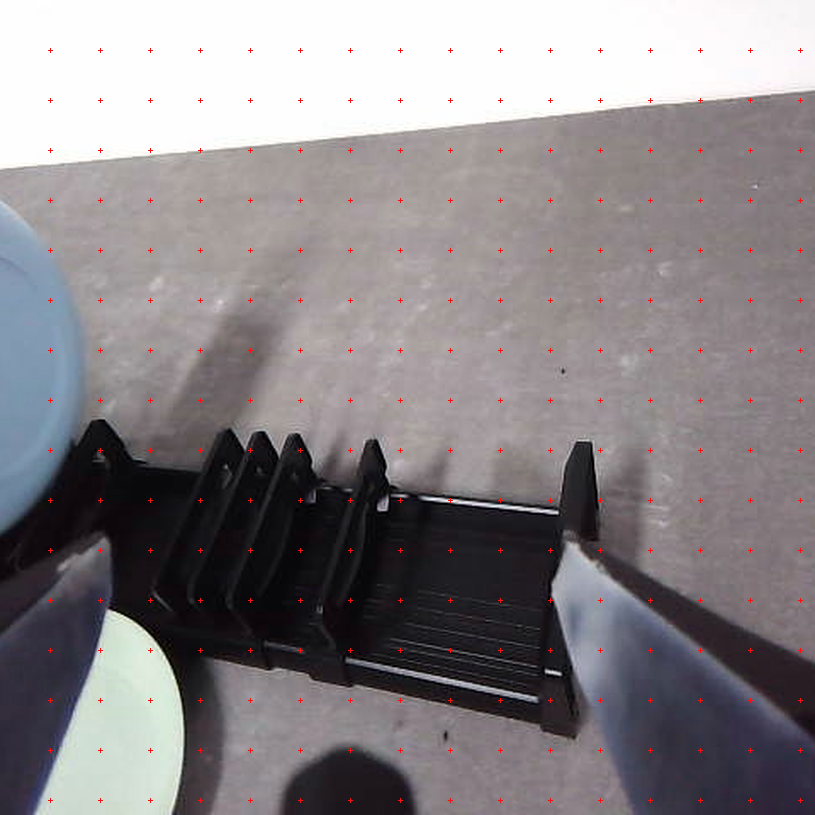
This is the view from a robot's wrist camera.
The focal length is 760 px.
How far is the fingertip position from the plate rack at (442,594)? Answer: Around 309 mm.
